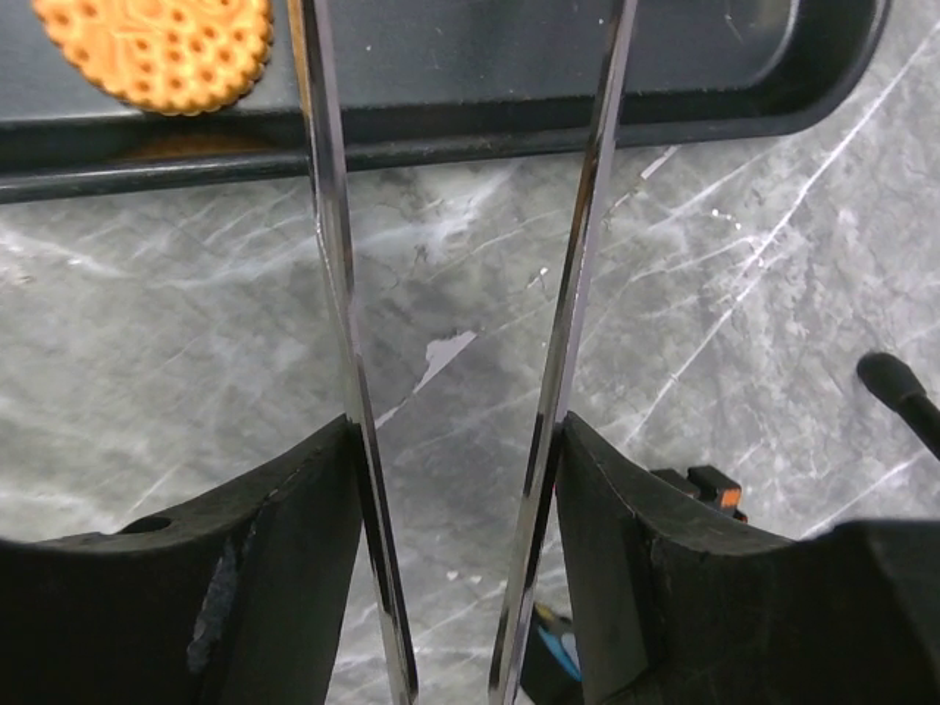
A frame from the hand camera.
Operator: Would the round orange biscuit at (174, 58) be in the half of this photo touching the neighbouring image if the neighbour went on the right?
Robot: no
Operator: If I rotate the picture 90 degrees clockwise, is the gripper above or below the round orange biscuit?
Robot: below
